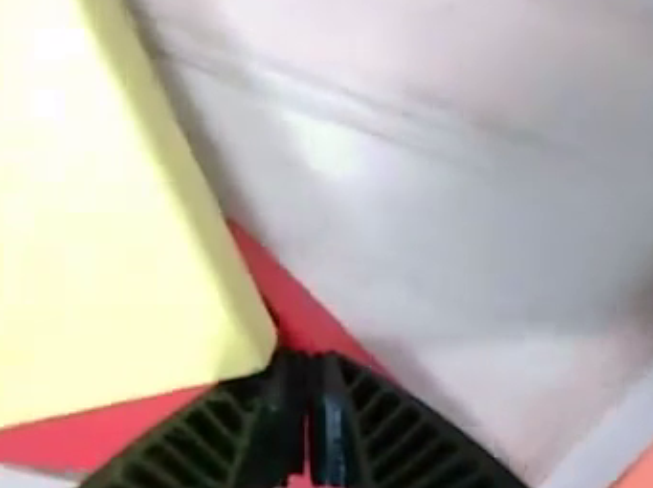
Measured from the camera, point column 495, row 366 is 0.134 meters away.
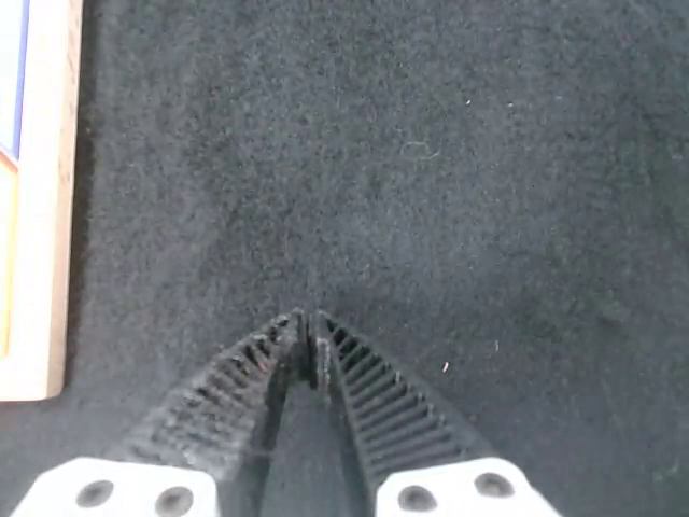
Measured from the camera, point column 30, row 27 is 0.138 meters away.
